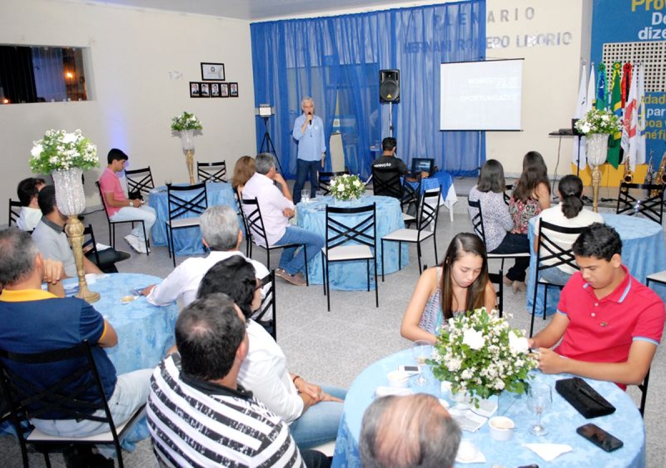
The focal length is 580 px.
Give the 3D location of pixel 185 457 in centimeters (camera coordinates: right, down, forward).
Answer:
(-42, 64, 167)

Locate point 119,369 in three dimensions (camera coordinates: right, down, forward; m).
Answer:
(-1.14, 0.73, 3.12)

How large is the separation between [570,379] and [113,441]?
192 centimetres

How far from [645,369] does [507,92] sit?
798 cm

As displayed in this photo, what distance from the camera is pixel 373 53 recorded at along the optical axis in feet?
35.9

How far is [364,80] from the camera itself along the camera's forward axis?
11.2 metres

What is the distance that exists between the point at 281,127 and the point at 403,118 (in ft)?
9.07

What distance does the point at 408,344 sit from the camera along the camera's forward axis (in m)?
4.30

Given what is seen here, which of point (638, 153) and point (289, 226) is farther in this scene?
point (638, 153)

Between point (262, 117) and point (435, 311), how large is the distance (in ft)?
32.1

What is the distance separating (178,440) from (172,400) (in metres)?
0.11

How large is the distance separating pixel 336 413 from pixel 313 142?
6.96 m

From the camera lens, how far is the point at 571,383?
2164 mm

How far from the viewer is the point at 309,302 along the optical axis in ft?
17.5

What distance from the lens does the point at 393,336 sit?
449cm

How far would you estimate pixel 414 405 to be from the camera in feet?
4.19

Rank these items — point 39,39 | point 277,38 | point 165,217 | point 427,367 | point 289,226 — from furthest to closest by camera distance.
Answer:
point 277,38
point 39,39
point 165,217
point 289,226
point 427,367

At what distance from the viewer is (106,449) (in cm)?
289

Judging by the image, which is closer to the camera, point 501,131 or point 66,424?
point 66,424

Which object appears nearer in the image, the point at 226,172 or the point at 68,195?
the point at 68,195

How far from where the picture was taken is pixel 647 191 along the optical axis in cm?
862

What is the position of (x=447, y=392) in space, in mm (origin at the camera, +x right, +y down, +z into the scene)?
(425, 592, 2168)

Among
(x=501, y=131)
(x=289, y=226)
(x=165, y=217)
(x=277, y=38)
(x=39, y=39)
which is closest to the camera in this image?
(x=289, y=226)
